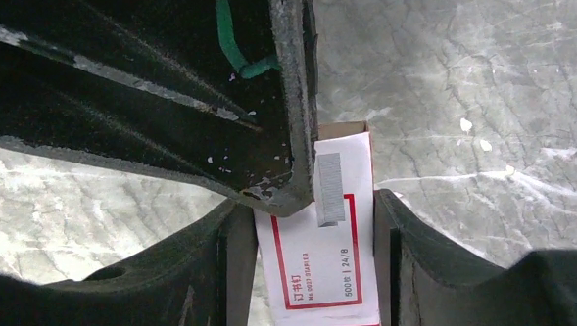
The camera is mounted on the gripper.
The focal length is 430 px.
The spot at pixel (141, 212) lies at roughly 16 cm from the camera.
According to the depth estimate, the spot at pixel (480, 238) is 15 cm from the camera.
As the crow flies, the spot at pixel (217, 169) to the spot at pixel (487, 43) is 10 cm.
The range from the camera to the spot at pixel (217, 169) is 10 cm.
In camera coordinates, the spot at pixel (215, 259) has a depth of 10 cm.
